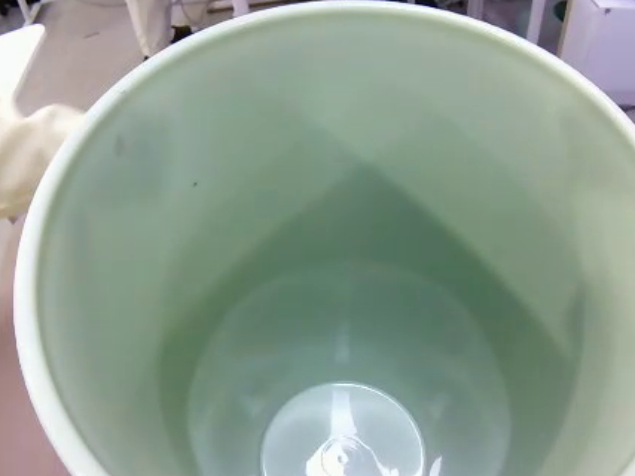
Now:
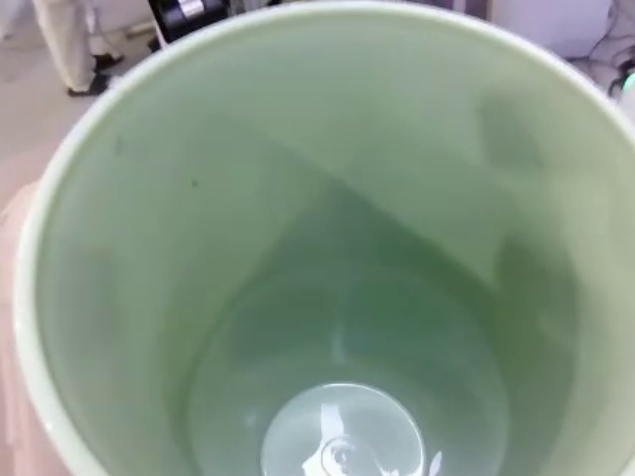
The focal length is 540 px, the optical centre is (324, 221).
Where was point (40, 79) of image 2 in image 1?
[120, 41]
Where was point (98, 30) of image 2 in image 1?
[179, 2]
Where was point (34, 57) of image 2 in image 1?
[117, 15]
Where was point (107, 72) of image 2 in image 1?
hidden
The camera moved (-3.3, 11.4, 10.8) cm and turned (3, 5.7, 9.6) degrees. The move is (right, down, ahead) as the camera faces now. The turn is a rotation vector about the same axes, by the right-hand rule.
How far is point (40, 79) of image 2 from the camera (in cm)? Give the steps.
Same point in image 1: (120, 41)
Lens distortion: too large to triangulate
Depth by eye ≈ 243.3 cm
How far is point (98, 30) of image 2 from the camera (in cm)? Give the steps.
Same point in image 1: (179, 2)
Lens distortion: too large to triangulate
Depth by eye ≈ 262.7 cm
